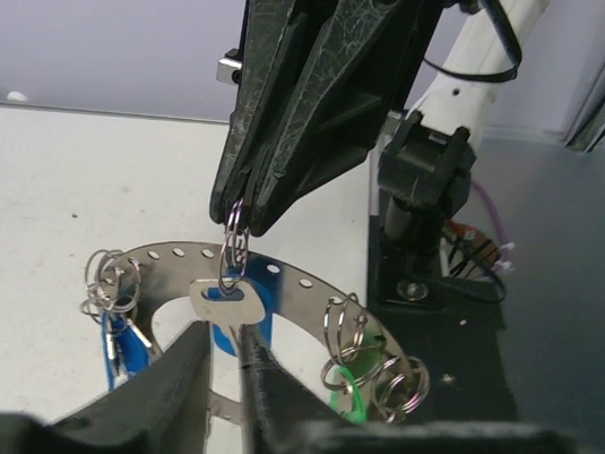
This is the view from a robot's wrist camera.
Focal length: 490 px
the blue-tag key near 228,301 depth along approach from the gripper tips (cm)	1.5
